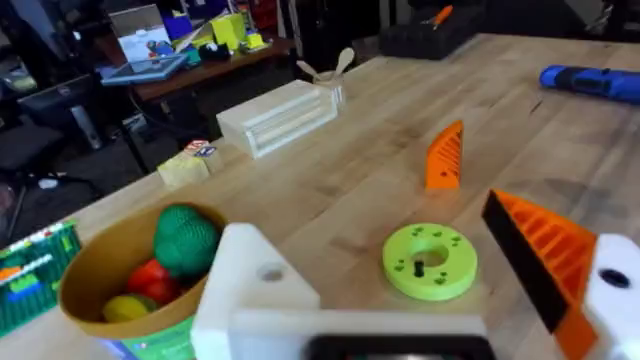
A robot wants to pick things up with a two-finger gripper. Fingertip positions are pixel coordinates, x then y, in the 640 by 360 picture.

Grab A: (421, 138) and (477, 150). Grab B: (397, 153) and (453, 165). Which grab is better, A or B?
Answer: A

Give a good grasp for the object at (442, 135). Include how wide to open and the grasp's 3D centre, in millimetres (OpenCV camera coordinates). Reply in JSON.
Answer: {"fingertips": [[425, 152], [468, 139]], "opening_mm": 58, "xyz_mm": [158, -46, 444]}

